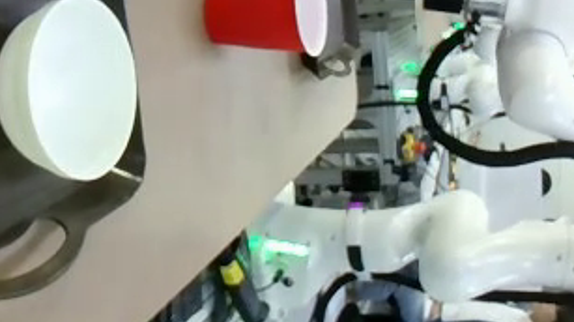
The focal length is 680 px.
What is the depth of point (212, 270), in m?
1.017
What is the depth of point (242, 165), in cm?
76.5
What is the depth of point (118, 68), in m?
0.433
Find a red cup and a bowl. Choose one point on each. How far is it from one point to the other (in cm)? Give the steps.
Red cup: pixel (277, 10), depth ≈ 62.7 cm
Bowl: pixel (64, 85), depth ≈ 39.3 cm
Difference across the image ≈ 17.1 cm
Depth difference = 62.7 - 39.3 = 23.4 cm
Distance = √(difference across the image² + depth difference²) = √(17.1² + 23.4²) = 29.0 cm
